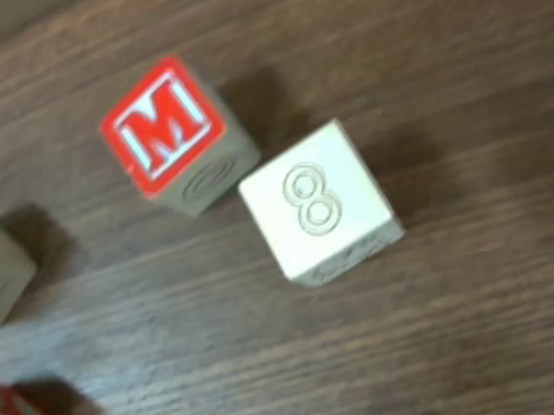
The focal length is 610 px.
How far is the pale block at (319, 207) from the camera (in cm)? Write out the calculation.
Physical size ~ 3.0 cm
Endpoints: (266, 240), (371, 176)
Size in pixels = sqrt((371 - 266)**2 + (240 - 176)**2) = 123 px
Distance from the camera = focal length * physical size / size in pixels = 610 * 3.0 / 123 = 14.9 cm
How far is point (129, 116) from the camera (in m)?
0.170
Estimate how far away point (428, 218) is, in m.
0.173
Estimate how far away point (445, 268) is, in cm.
17.2
